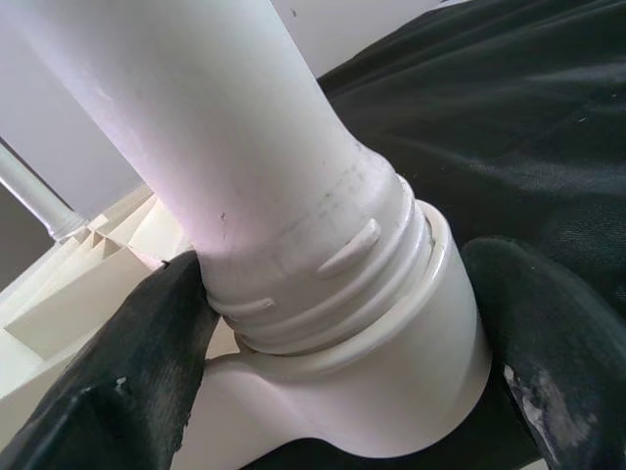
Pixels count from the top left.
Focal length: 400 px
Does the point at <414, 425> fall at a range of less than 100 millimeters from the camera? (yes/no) yes
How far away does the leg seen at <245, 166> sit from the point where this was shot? ~65 millimeters
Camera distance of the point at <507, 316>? ~73 millimeters
